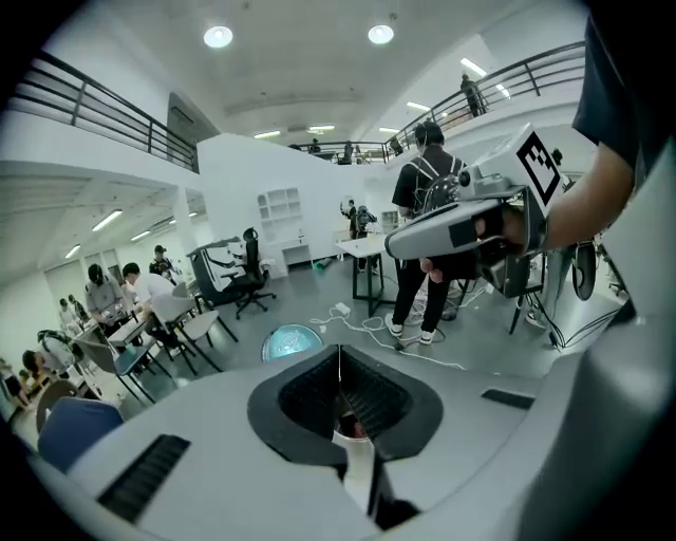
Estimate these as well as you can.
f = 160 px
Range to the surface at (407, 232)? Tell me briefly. Close to 0.4 feet.
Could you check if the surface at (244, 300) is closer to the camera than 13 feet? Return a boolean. true
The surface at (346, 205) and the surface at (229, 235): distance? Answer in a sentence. I'd say 10.6 feet.
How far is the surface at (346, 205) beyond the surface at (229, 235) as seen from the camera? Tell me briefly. 2.2 feet farther.
